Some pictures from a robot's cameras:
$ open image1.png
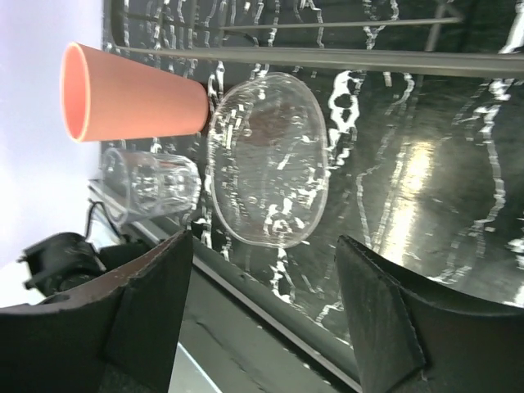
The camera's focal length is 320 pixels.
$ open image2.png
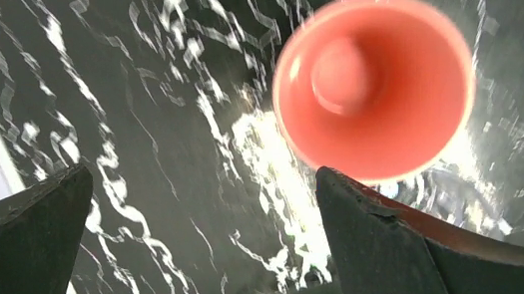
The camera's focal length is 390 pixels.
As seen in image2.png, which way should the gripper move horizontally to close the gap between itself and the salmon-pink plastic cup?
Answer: right
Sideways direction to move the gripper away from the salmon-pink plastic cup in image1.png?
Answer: right
